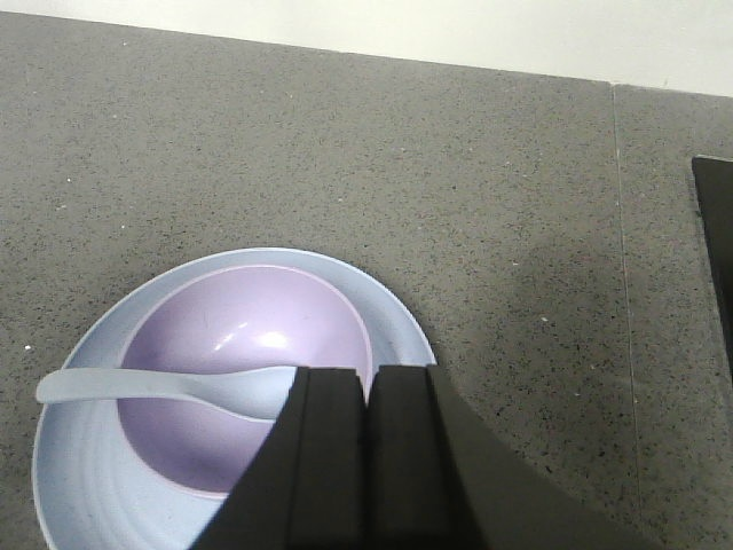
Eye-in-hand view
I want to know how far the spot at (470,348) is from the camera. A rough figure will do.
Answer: 369 mm
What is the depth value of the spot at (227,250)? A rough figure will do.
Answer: 426 mm
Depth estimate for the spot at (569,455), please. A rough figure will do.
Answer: 326 mm
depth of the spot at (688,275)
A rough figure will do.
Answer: 409 mm
